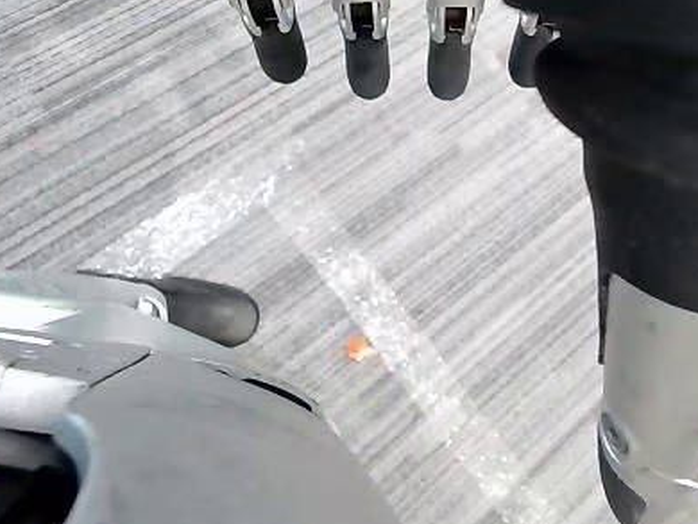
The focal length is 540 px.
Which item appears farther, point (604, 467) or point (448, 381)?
point (448, 381)

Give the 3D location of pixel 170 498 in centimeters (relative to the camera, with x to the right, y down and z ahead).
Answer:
(-2.1, 2.8, 7.1)

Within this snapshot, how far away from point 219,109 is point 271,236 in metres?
0.14

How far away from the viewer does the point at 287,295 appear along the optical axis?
1.862 ft

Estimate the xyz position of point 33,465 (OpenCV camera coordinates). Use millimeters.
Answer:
(-46, 30, 89)

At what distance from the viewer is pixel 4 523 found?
8.3 cm

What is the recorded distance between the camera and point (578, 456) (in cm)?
59.8

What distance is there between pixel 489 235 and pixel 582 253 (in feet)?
0.37

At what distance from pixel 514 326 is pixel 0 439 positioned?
54.7 centimetres

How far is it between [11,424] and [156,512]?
3.8cm

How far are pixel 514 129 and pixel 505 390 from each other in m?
0.29

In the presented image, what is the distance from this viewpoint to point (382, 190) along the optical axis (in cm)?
57.1

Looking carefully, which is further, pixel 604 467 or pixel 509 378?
pixel 509 378

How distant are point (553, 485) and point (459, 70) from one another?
0.55 meters

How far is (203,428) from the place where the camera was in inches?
3.52

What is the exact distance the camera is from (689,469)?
0.07 metres

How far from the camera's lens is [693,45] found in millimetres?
45

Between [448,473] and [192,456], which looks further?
[448,473]

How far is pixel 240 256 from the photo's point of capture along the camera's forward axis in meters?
0.56

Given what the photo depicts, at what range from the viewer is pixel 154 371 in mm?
108

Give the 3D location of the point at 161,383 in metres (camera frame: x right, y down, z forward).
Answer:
(-0.032, 0.021, 0.102)
